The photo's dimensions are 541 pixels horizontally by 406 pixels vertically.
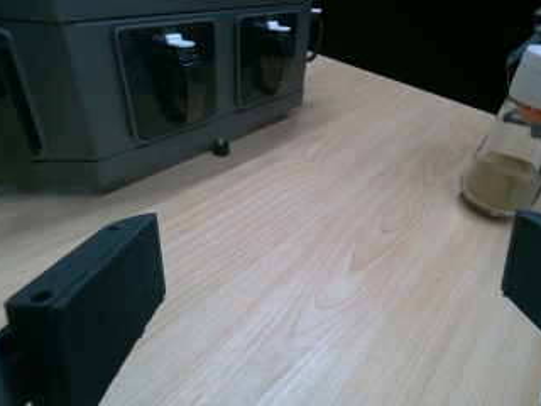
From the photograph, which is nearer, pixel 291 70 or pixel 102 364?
pixel 102 364

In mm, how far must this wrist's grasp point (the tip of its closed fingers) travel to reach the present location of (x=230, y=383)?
111

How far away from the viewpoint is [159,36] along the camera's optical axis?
262mm

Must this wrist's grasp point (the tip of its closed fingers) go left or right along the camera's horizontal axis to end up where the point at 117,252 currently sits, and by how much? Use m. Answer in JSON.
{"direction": "left", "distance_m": 0.048}

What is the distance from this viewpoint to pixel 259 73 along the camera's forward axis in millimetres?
354

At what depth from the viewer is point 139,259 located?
3.28 inches

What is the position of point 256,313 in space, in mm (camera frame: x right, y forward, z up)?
(-8, 215, -64)

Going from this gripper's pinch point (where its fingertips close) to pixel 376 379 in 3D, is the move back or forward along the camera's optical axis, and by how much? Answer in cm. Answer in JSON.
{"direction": "forward", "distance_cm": 7.3}

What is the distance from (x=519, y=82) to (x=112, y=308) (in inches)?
12.42

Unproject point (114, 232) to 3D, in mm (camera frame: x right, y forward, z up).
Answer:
(-34, 82, -6)

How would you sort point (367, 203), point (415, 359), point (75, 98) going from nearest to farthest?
point (415, 359)
point (75, 98)
point (367, 203)

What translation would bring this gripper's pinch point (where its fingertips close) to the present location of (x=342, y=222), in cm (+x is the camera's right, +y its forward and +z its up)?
(4.0, 17.8, -0.8)

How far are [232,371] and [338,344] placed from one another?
2.35 inches

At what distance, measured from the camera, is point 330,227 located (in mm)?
284

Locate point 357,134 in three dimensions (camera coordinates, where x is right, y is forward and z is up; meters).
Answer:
(0.105, 0.436, 0.082)

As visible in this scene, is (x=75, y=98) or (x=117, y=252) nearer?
(x=117, y=252)

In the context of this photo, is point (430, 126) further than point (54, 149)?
Yes

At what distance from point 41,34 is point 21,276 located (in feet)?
0.47

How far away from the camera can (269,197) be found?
12.28 inches

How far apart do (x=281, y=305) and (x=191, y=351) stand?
0.187 feet

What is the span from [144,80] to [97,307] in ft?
0.77

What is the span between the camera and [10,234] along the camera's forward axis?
254 millimetres

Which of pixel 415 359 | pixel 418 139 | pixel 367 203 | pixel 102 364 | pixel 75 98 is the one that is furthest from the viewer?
pixel 418 139

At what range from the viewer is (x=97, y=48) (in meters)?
0.24

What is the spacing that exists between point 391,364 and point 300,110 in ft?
1.16

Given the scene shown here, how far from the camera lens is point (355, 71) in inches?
26.18

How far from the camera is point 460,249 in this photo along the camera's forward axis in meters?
0.28
